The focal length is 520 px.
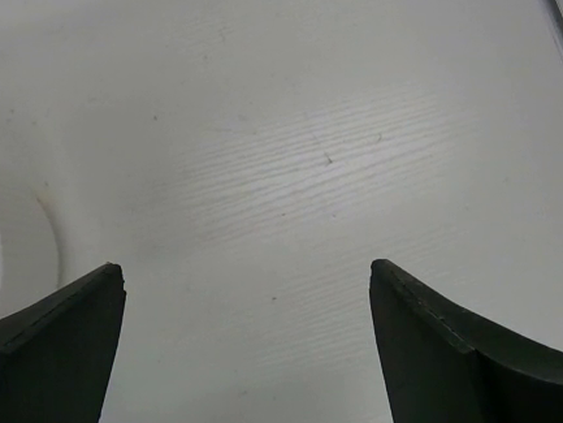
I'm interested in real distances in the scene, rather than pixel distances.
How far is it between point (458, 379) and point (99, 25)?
35.8 centimetres

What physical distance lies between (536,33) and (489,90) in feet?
0.181

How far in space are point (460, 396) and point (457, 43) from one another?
0.331 meters

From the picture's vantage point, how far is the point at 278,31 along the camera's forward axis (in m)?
0.362

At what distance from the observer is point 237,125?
1.161ft

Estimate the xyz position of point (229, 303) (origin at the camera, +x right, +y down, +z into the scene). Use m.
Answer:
(-0.035, 0.061, 0.340)

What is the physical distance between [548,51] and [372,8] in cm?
12.7

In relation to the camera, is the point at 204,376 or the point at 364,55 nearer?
the point at 204,376

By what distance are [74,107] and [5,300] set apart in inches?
6.11

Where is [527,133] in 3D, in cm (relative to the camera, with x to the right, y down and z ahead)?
(16.8, -5.4, 35.6)

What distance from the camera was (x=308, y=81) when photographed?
1.174 ft

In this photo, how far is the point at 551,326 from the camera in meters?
0.341

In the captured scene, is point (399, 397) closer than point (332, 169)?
Yes

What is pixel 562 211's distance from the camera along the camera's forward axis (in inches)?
13.77

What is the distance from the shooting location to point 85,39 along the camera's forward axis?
360 millimetres

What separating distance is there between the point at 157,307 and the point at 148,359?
0.034 metres

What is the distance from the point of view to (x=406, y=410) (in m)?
0.114

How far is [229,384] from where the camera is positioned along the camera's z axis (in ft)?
1.096

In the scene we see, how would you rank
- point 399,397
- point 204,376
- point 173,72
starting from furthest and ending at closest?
1. point 173,72
2. point 204,376
3. point 399,397

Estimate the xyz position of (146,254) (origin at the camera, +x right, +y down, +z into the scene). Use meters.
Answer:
(-0.091, 0.029, 0.343)

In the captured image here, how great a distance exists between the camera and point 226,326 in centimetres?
33.8

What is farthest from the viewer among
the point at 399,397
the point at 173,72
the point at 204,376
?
the point at 173,72
